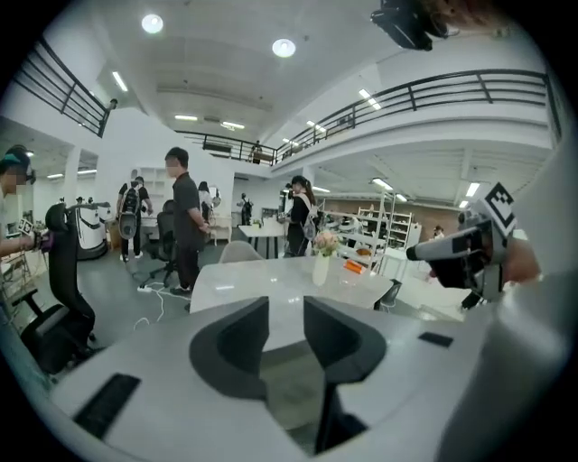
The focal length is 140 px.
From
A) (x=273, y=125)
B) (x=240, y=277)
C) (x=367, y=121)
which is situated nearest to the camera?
(x=240, y=277)

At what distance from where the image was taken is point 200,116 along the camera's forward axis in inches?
193.28

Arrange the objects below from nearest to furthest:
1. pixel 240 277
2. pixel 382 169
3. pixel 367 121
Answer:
pixel 240 277
pixel 367 121
pixel 382 169

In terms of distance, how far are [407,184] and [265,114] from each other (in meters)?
6.869

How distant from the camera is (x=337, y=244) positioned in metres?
0.636

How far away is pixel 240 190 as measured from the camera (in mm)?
5904

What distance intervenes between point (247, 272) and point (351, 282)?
2.081ft

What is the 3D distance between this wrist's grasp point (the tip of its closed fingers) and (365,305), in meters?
0.639

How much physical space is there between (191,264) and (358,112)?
13.815ft

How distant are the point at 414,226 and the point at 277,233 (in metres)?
6.929

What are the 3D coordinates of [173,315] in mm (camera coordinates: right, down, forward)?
(-1148, 852, 1008)

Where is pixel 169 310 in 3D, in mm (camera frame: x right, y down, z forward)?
(-1235, 835, 1037)

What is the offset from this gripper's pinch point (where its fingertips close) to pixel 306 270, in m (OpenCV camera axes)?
(0.122, 0.212, 0.790)

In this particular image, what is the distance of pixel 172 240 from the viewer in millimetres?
1429

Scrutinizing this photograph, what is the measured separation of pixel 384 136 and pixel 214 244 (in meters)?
4.344

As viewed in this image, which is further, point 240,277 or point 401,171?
point 401,171

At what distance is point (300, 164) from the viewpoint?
367.5 cm

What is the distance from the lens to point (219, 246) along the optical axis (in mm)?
3289

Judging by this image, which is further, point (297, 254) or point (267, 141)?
point (267, 141)

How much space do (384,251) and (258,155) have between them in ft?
18.111

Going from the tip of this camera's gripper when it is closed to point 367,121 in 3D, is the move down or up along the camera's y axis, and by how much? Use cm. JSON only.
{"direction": "up", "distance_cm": 240.4}

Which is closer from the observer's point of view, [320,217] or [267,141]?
[320,217]

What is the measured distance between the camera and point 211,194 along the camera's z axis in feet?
10.518

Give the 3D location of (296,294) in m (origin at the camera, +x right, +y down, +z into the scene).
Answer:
(0.044, 0.307, 0.623)

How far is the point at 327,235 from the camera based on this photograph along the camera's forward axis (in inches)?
24.43

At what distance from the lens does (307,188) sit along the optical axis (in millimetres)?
1654

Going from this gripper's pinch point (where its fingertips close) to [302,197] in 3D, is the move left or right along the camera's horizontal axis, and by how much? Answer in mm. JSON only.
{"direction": "right", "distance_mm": 175}
